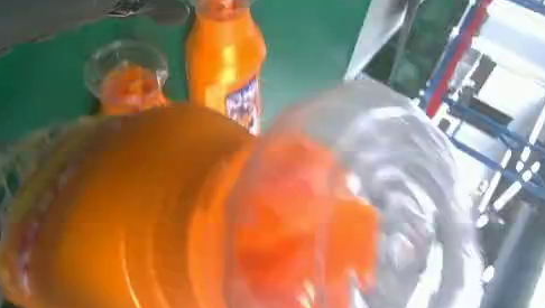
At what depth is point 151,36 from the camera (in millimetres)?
427

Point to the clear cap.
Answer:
(352, 226)

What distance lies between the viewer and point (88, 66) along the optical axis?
0.370 metres

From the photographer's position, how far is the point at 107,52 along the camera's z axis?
37.4cm

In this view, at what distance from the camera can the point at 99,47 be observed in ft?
1.226

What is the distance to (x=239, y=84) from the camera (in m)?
0.487

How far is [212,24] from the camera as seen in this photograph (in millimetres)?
441

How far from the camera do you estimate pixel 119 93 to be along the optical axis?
363mm
